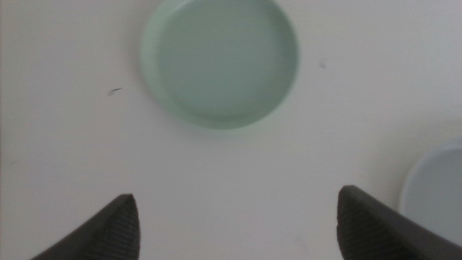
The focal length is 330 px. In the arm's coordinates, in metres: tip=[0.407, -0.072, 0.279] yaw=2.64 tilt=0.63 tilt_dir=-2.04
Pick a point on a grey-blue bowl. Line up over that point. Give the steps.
Grey-blue bowl: at (437, 191)
Spot straight below the gripper: (245, 212)
Offset right in the image ≈ 0.208 m
Offset up in the image ≈ 0.014 m
Image right, in the arm's axes = (cos(yaw), sin(yaw)) = (cos(2.64), sin(2.64)) = (-0.877, 0.481)
Image up, in the arm's axes = (-sin(yaw), cos(yaw)) = (-0.481, -0.877)
Move = offset right × image right + offset up × image up = 0.208 × (-0.877, 0.481) + 0.014 × (-0.481, -0.877) = (-0.189, 0.088) m
Target = tip + move = (0.407, -0.072) + (-0.189, 0.088) = (0.218, 0.016) m
Length of the move = √((-0.189)² + 0.088²) = 0.208 m
Lined up to begin with (within 0.02 m)? 0.208 ≥ 0.02, so no
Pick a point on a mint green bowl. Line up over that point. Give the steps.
Mint green bowl: at (220, 61)
Spot straight below the gripper: (245, 212)
Offset right in the image ≈ -0.022 m
Offset up in the image ≈ 0.184 m
Image right, in the arm's axes = (cos(yaw), sin(yaw)) = (cos(2.64), sin(2.64)) = (-0.877, 0.481)
Image up, in the arm's axes = (-sin(yaw), cos(yaw)) = (-0.481, -0.877)
Move = offset right × image right + offset up × image up = -0.022 × (-0.877, 0.481) + 0.184 × (-0.481, -0.877) = (-0.069, -0.172) m
Target = tip + move = (0.407, -0.072) + (-0.069, -0.172) = (0.338, -0.244) m
Length of the move = √((-0.069)² + (-0.172)²) = 0.185 m
Lined up to begin with (within 0.02 m)? 0.185 ≥ 0.02, so no
